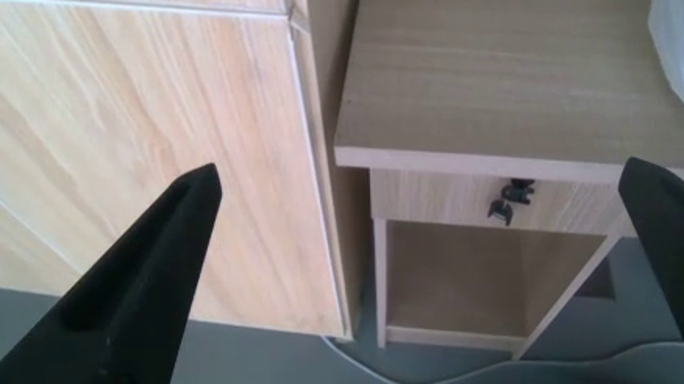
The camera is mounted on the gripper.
### Which sits closer to the camera, point (513, 209) or point (591, 292), in this frame?
point (513, 209)

### What distance separates point (281, 367) from the camera? (in cm)
103.6 centimeters

### Guess how far point (572, 238) is from the lens. (in cm)
70.7 centimeters

### From where the camera stands, is point (46, 280) or point (102, 114) closer?
point (102, 114)

### What's the camera's distance to point (569, 356)? (in cm)
100.4 centimeters

